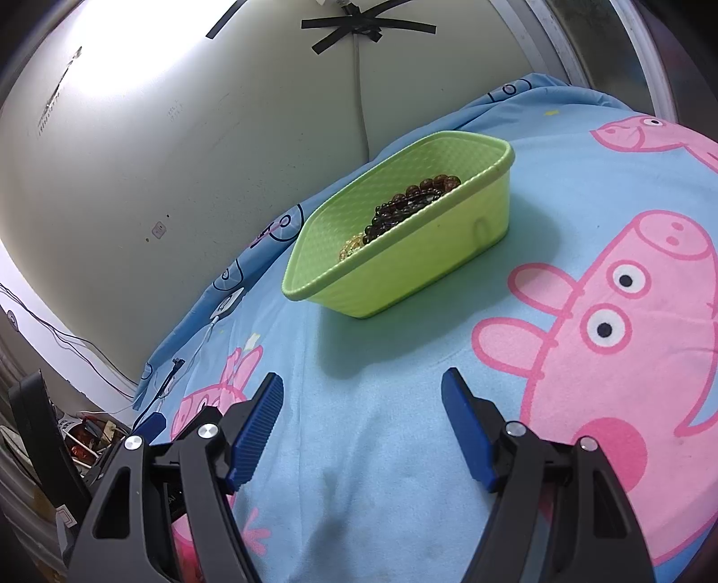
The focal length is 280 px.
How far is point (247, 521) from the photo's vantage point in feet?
0.41

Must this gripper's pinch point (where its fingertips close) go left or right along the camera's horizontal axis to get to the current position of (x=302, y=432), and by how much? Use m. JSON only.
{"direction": "left", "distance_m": 0.037}

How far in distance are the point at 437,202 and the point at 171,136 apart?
47.1cm

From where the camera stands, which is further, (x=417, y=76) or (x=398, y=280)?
(x=417, y=76)

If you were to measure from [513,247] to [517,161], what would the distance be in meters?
0.12

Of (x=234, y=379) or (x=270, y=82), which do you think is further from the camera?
(x=270, y=82)

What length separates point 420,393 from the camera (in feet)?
0.41

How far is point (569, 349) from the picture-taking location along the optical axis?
90 mm

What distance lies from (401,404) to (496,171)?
127 millimetres

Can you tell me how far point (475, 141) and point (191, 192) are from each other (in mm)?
445

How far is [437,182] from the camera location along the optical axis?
0.23 meters

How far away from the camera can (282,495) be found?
129 millimetres

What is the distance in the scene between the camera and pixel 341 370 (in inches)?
6.86

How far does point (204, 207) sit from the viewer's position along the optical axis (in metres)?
0.41

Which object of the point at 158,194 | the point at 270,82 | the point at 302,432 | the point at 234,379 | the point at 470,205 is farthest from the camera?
the point at 158,194

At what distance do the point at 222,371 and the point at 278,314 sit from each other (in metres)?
0.11

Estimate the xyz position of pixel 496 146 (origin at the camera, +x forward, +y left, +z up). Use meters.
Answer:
(0.135, -0.084, 0.098)

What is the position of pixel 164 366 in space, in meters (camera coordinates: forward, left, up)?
(0.546, 0.484, -0.152)

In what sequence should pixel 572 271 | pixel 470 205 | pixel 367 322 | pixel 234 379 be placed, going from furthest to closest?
pixel 234 379, pixel 367 322, pixel 470 205, pixel 572 271

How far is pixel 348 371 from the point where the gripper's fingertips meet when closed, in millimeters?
41

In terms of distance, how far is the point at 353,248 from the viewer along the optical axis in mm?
271

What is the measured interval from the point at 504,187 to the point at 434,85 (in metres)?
0.35

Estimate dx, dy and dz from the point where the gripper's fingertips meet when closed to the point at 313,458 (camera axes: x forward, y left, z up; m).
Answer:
(0.008, 0.027, -0.050)

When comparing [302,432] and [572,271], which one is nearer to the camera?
[572,271]

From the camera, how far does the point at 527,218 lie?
15.2 centimetres

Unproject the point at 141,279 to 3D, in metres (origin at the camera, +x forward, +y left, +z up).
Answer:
(0.461, 0.477, 0.056)

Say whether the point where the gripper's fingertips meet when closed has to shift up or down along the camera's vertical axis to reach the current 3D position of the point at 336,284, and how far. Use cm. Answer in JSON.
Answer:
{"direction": "up", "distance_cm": 4.8}
